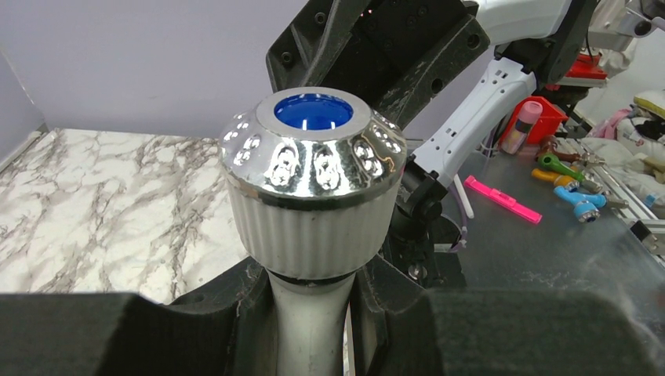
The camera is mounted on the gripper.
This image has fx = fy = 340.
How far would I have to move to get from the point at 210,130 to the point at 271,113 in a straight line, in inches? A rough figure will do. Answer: My estimate is 32 in.
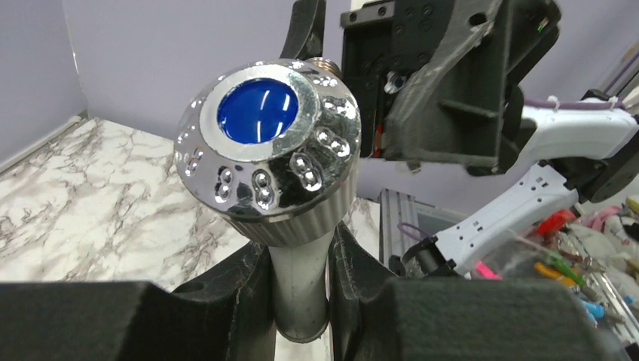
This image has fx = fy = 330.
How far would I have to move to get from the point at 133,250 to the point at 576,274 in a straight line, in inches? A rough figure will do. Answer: My estimate is 36 in.
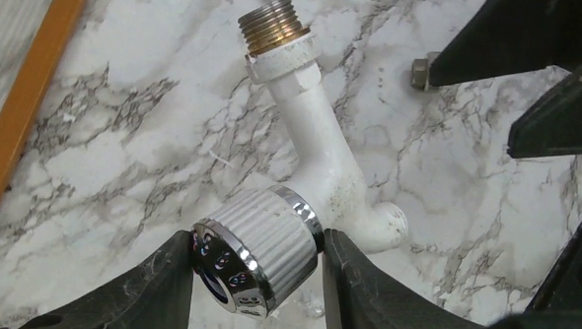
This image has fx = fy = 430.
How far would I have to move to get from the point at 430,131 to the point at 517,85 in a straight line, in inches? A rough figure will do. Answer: My estimate is 6 in.
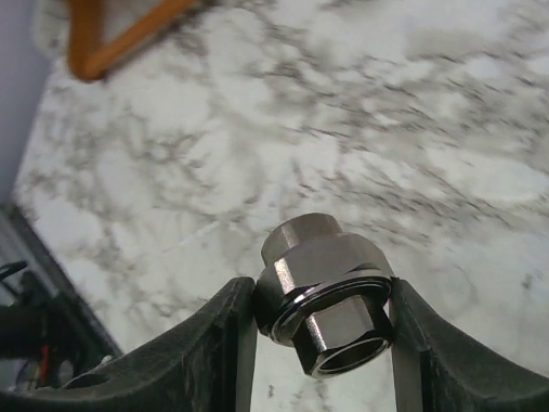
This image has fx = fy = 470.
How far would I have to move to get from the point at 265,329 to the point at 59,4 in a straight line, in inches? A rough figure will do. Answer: My estimate is 29 in.
